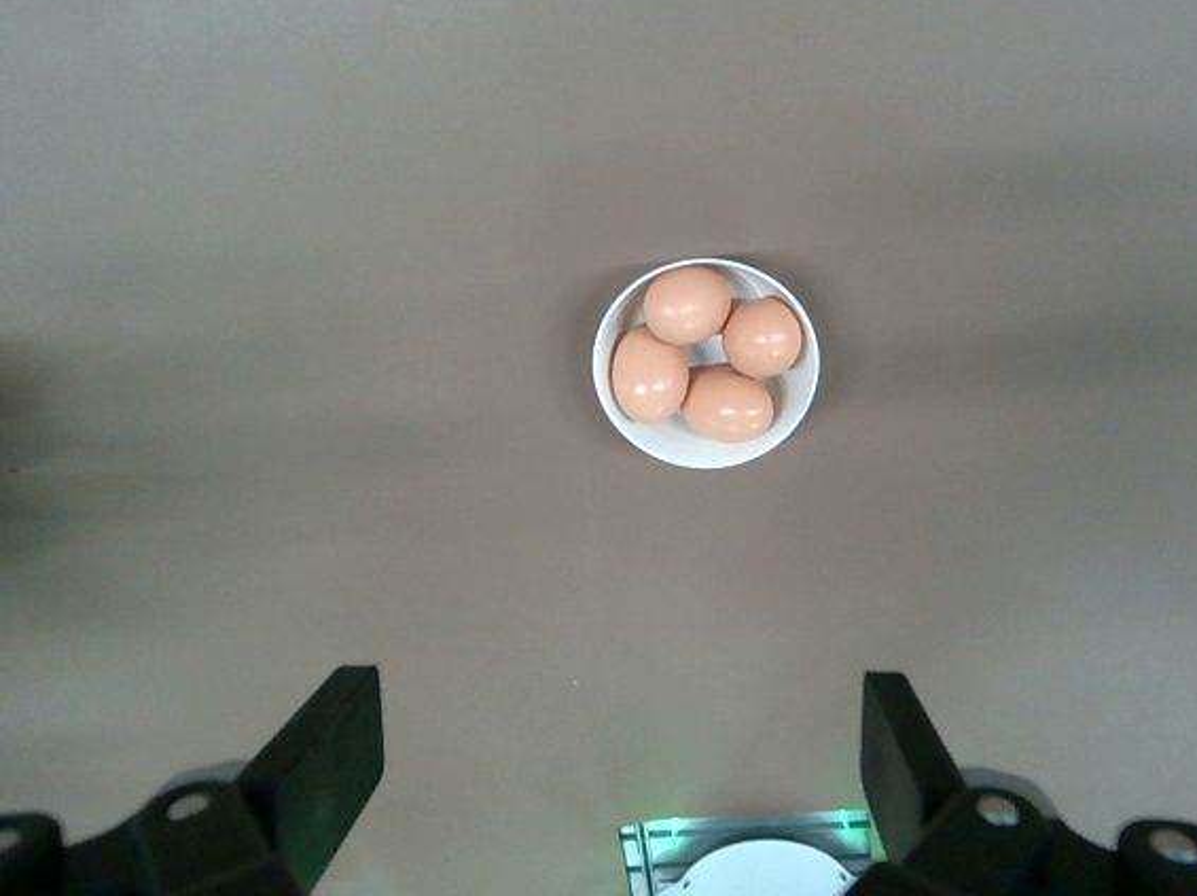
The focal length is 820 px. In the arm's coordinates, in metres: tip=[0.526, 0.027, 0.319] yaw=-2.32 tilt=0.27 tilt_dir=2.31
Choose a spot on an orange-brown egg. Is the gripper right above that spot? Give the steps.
Orange-brown egg: pixel (727, 407)
Spot straight below the gripper: (668, 306)
Gap right in the image ≈ 0.031 m
Gap up in the image ≈ -0.057 m
Image right, in the arm's axes = (cos(yaw), sin(yaw)) = (cos(-2.32), sin(-2.32)) = (-0.681, -0.732)
Image up, in the arm's axes = (-sin(yaw), cos(yaw)) = (0.732, -0.681)
Move = gap right × image right + gap up × image up = 0.031 × (-0.681, -0.732) + (-0.057) × (0.732, -0.681) = (-0.063, 0.016) m
Target = tip + move = (0.526, 0.027) + (-0.063, 0.016) = (0.463, 0.043) m
Distance to move = √((-0.063)² + 0.016²) = 0.065 m
Lined up (within 0.02 m)? 0.065 ≥ 0.02, so no
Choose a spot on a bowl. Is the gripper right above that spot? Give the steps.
Bowl: pixel (670, 441)
Spot straight below the gripper: (668, 306)
Gap right in the image ≈ 0.000 m
Gap up in the image ≈ -0.082 m
Image right, in the arm's axes = (cos(yaw), sin(yaw)) = (cos(-2.32), sin(-2.32)) = (-0.681, -0.732)
Image up, in the arm's axes = (-sin(yaw), cos(yaw)) = (0.732, -0.681)
Move = gap right × image right + gap up × image up = 0.000 × (-0.681, -0.732) + (-0.082) × (0.732, -0.681) = (-0.060, 0.056) m
Target = tip + move = (0.526, 0.027) + (-0.060, 0.056) = (0.466, 0.083) m
Distance to move = √((-0.060)² + 0.056²) = 0.082 m
Lined up (within 0.02 m)? 0.082 ≥ 0.02, so no
